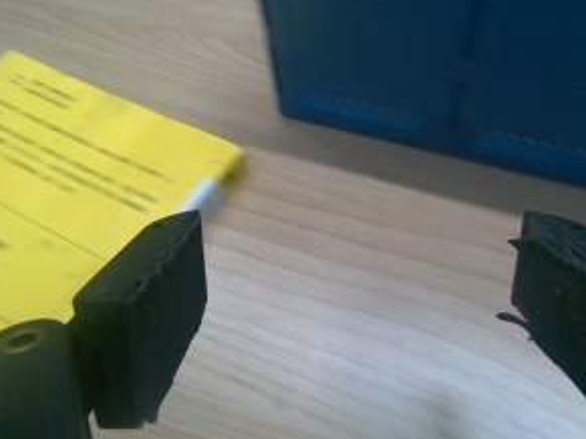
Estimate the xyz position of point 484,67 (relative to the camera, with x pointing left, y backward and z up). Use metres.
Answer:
(-0.070, -0.154, 0.056)

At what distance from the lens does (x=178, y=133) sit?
0.201 m

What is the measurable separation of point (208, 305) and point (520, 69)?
142mm

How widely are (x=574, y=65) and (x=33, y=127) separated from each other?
0.225m

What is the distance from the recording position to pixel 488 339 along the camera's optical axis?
0.478 ft

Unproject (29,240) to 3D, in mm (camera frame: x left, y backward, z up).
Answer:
(101, -175, -8)

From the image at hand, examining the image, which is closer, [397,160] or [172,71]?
[397,160]

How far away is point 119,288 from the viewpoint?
0.207ft

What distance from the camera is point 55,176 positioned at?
0.630 ft

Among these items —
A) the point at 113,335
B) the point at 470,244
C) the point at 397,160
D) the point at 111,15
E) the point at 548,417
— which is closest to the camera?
the point at 113,335

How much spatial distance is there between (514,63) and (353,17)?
0.200 ft

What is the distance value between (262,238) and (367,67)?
0.270 ft

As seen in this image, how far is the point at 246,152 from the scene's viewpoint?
0.212m

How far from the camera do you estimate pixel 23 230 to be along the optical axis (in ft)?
0.582

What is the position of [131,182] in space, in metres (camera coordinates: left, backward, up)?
(0.067, -0.187, 0.016)

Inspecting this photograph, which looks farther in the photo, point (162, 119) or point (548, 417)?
point (162, 119)

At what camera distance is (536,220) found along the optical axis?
0.081 metres

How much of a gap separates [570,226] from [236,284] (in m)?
0.120

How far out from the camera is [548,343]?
78 millimetres

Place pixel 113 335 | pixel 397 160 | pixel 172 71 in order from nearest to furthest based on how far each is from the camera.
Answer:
1. pixel 113 335
2. pixel 397 160
3. pixel 172 71

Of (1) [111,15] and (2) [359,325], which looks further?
(1) [111,15]

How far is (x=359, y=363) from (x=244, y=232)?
71mm

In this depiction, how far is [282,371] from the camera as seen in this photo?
0.488 ft
